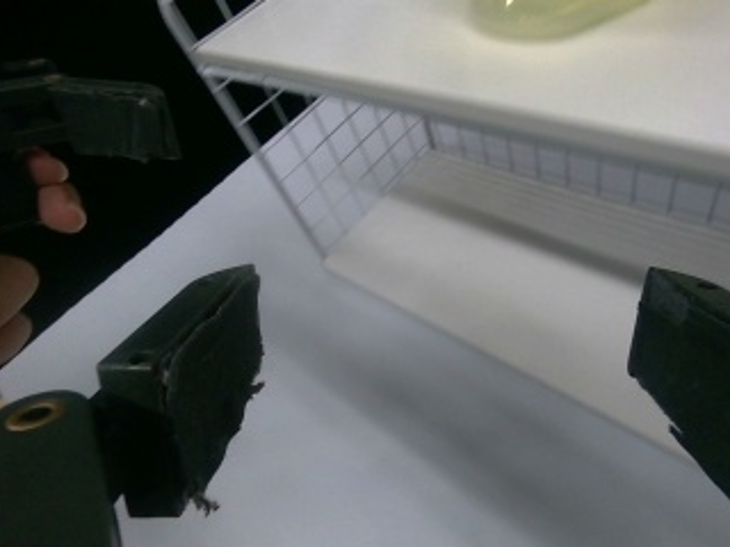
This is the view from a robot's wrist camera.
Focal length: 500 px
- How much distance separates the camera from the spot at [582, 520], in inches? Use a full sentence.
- The range from the camera to the spot at [582, 520] is 9.8 in.
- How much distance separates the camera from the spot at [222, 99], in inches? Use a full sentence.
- The range from the camera to the spot at [222, 99] is 12.1 in.
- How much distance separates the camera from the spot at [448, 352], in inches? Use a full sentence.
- The range from the camera to the spot at [448, 352] is 13.2 in.
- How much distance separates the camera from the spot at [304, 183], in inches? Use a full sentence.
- The range from the camera to the spot at [304, 183] is 20.2 in.
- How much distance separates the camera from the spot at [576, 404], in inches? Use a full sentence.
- The range from the camera to the spot at [576, 404] is 11.2 in.
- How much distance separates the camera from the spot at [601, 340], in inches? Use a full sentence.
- The range from the camera to the spot at [601, 340] is 11.4 in.
